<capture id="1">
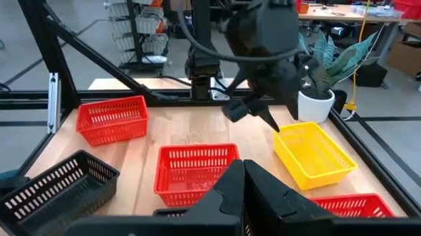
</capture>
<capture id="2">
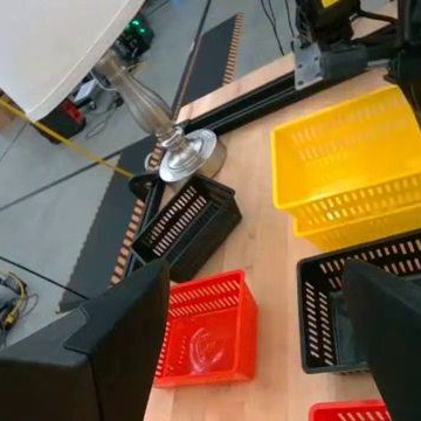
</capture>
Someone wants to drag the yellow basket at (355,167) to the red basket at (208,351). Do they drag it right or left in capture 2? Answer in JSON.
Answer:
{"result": "left"}
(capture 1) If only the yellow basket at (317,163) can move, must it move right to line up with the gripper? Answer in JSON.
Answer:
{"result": false}
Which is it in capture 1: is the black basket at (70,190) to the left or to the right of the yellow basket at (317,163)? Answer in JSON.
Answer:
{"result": "left"}
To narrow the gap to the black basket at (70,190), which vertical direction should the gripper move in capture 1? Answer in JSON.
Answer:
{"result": "down"}
